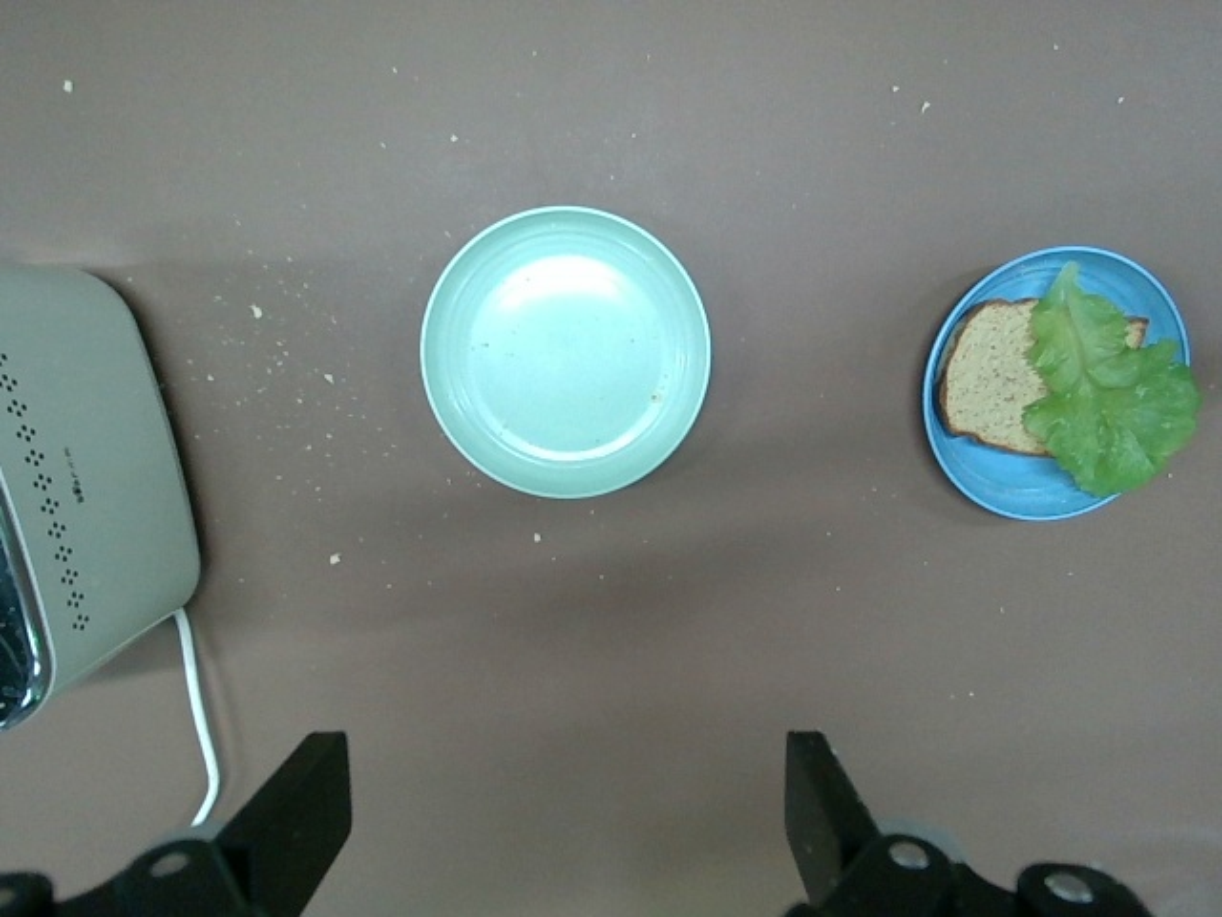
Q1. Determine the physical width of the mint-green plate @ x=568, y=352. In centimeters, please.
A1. Maybe 19.9 cm.

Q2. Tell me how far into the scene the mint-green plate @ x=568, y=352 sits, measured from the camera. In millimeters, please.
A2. Approximately 524 mm.

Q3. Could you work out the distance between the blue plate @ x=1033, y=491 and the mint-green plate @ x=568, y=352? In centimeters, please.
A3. Close to 36.6 cm.

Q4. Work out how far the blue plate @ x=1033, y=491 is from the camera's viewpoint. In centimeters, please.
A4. About 55.8 cm.

